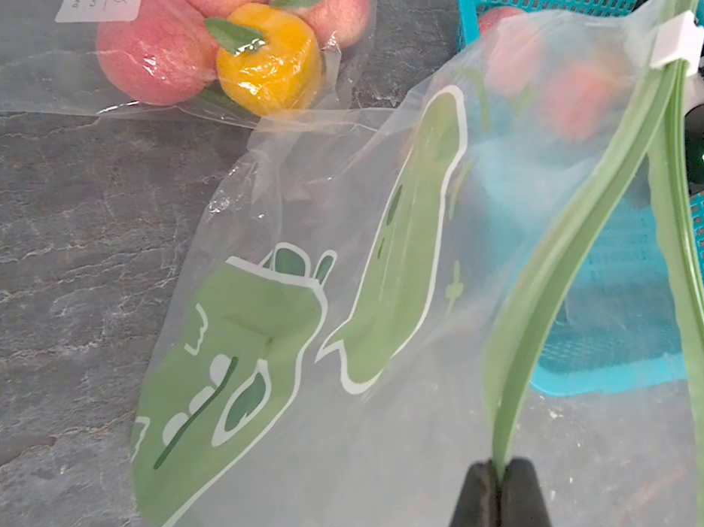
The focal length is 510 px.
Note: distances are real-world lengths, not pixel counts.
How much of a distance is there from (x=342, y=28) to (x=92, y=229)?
212mm

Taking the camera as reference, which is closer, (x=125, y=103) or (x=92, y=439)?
(x=92, y=439)

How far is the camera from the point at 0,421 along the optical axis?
36.4 cm

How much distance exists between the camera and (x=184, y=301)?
371 millimetres

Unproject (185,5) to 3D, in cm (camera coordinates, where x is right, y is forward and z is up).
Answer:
(-10.6, 37.1, 16.4)

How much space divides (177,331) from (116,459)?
0.246 ft

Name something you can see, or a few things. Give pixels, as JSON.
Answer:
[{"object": "white slider", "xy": [675, 40]}, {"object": "zip-top bag", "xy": [316, 318]}]

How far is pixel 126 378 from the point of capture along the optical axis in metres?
0.375

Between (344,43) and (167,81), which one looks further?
(344,43)

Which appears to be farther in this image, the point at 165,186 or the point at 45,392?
the point at 165,186

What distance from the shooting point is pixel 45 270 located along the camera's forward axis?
0.384 metres

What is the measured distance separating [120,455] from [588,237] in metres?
0.347

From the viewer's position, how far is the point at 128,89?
376 mm

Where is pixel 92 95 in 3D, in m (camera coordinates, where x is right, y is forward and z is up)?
(-0.172, 0.411, 0.114)

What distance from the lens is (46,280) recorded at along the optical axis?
383 mm

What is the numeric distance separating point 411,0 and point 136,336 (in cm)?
34.7

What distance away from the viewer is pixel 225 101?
1.278 feet

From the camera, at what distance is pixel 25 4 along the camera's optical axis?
420 millimetres
